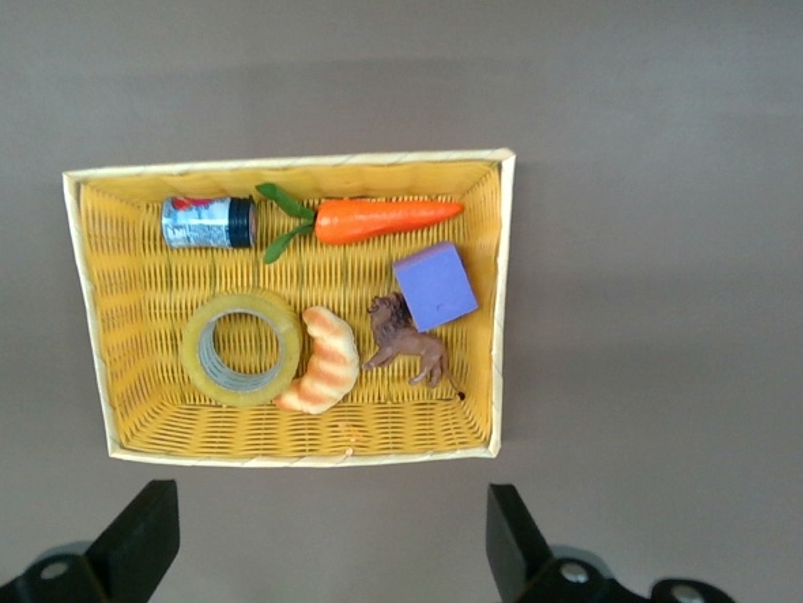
**Question:** How far across, left or right, is the tape at pixel (234, 389) from the jaws? Use cm. Reply in plain English.
**Answer:** The lateral move that lines the hand up with the tape at pixel (234, 389) is 11.9 cm left.

**Question:** left/right distance from the fingertips to the yellow wicker basket at pixel (143, 287)
Use cm. Reply in plain English.
**Answer:** With respect to the gripper tips, the lateral displacement of the yellow wicker basket at pixel (143, 287) is 21.8 cm left.

**Question:** How much more must the gripper move forward for its fingers to be level with the yellow wicker basket at pixel (143, 287)? Use cm. Reply in plain English.
**Answer:** The remaining forward travel before the fingers are even with the yellow wicker basket at pixel (143, 287) is 37.8 cm.

**Question:** What distance lies between the carrot toy at pixel (339, 221) and the tips of the gripper? Use cm. Reply in plain English.
**Answer:** Measured from the fingertips, the carrot toy at pixel (339, 221) is 35.1 cm away.

